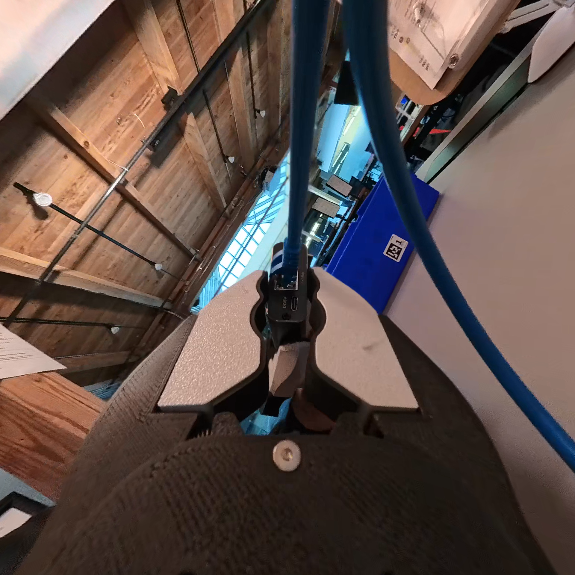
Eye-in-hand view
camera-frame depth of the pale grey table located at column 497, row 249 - 214 mm.
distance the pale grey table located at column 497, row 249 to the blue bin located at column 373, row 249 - 192 mm.
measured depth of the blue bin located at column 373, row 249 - 399 mm.
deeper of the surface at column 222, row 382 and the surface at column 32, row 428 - The surface at column 32, row 428.
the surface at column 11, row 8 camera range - 1159 mm.
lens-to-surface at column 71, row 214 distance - 2604 mm.
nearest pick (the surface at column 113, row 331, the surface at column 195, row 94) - The surface at column 195, row 94.
